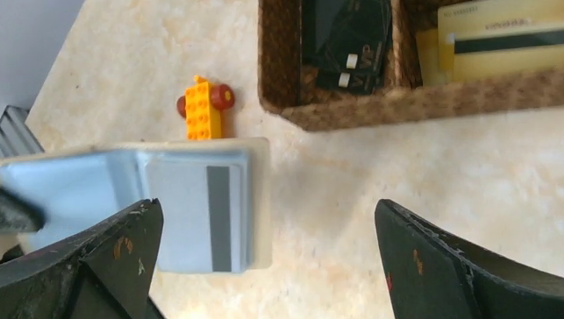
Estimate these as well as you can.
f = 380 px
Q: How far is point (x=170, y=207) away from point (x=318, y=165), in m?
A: approx. 0.166 m
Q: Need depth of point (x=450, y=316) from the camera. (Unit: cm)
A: approx. 8.7 cm
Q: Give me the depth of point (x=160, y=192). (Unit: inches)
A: approx. 8.8 in
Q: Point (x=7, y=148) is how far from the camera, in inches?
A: approx. 24.6 in
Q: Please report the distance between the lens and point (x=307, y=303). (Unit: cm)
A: approx. 34.7 cm
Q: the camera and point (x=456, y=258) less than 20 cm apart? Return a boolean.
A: true
